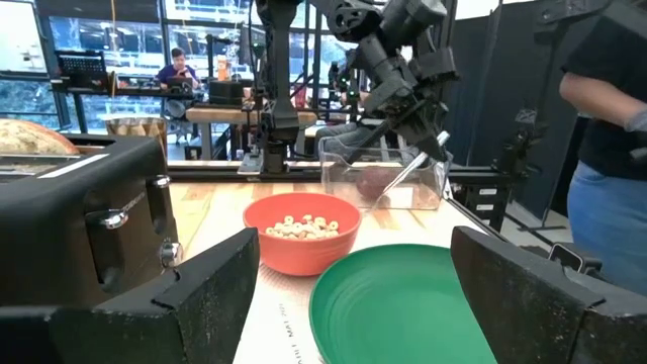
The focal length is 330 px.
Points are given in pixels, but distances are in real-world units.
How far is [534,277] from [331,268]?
304mm

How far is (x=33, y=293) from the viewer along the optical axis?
0.198 metres

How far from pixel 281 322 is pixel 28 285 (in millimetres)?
207

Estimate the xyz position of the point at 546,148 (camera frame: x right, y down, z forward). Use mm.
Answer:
(2005, -344, 2959)

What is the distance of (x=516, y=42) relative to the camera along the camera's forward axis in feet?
9.402

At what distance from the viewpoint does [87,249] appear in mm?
234

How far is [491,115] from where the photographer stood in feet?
10.374

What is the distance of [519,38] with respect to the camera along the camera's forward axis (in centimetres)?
283.2

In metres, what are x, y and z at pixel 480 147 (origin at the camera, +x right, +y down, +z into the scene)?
(1.567, -0.394, 3.315)

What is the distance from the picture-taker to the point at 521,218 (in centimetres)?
314.6

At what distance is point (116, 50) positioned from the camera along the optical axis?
3.359m

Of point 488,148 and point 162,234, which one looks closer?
point 162,234

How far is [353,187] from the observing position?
0.656 meters

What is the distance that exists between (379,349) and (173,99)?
337.6cm

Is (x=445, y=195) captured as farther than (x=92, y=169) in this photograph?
Yes

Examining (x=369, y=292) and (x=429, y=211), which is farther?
(x=429, y=211)

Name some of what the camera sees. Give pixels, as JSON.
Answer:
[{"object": "person", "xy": [607, 131]}]

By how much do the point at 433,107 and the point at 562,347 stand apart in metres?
0.397
